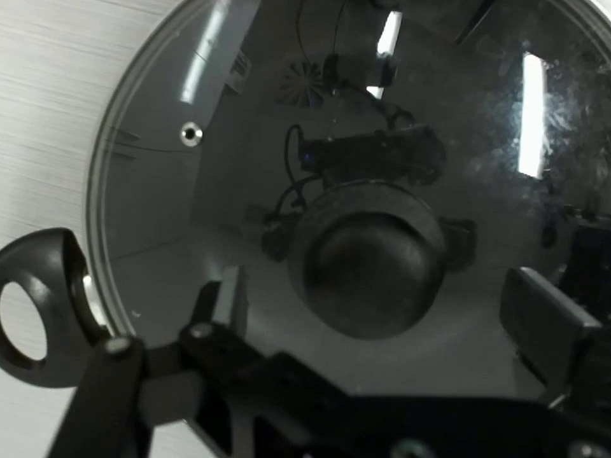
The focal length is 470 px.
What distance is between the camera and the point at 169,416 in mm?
112

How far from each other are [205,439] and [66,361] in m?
0.152

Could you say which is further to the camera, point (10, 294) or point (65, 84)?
point (10, 294)

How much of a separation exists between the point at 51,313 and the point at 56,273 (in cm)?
2.1

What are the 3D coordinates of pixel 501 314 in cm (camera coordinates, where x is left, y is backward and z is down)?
(-6.8, -16.5, 3.0)

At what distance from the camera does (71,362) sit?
0.227m

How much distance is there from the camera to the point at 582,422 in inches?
3.26

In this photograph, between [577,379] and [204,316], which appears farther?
[204,316]

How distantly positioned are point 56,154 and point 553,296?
0.317 m

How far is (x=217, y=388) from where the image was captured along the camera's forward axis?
100mm

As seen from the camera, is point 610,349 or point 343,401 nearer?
point 343,401

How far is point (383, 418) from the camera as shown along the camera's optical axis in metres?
0.084

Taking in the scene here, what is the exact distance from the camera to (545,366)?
0.455 ft

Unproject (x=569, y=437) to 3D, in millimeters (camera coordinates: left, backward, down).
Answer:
(-43, -78, 34)

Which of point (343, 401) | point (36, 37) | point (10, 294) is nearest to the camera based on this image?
point (343, 401)

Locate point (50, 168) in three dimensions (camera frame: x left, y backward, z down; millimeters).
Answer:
(182, -326, -43)

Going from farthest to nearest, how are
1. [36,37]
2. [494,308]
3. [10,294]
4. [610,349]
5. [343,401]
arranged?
[10,294]
[36,37]
[494,308]
[610,349]
[343,401]

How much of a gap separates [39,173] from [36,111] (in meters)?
0.043

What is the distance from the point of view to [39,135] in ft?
1.053

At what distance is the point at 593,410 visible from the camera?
8.7 centimetres

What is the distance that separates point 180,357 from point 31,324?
30.7 cm

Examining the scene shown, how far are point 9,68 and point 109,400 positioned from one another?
313mm

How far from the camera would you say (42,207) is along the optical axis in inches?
13.09
